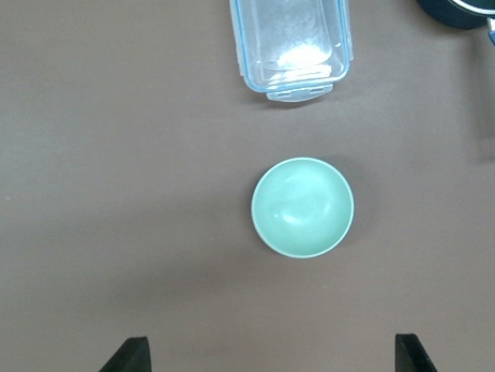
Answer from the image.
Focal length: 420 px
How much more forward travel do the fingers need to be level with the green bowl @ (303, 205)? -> about 42.8 centimeters
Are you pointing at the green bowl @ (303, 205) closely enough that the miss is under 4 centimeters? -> yes
